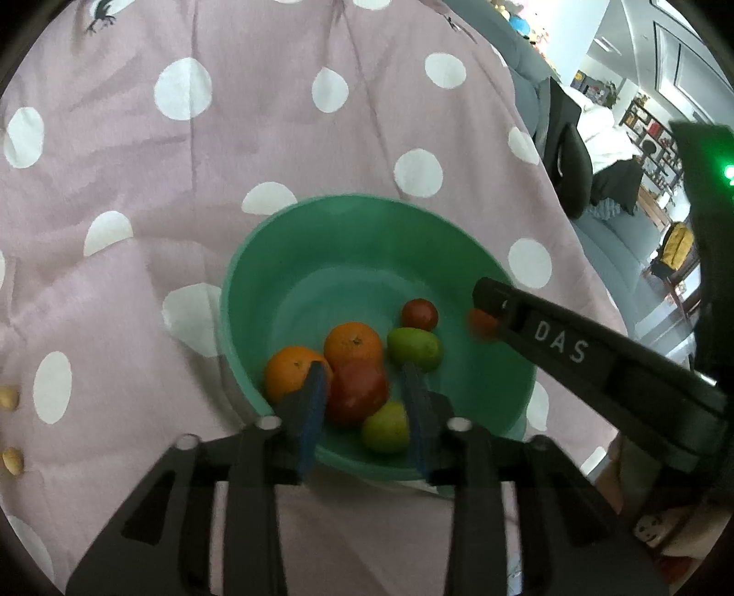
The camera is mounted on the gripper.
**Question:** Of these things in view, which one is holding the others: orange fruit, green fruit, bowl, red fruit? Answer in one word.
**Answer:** Bowl

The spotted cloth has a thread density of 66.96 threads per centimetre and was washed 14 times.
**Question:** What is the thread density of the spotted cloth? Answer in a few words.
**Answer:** 66.96 threads per centimetre

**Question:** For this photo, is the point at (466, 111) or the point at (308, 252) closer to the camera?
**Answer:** The point at (308, 252)

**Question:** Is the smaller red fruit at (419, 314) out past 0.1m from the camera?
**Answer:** Yes

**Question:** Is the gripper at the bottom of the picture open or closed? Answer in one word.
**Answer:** Open

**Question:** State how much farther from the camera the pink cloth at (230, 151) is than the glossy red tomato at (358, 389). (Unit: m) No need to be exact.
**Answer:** 0.10m

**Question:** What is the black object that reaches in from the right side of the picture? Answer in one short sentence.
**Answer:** It is a black device arm with the letters DAS on it.

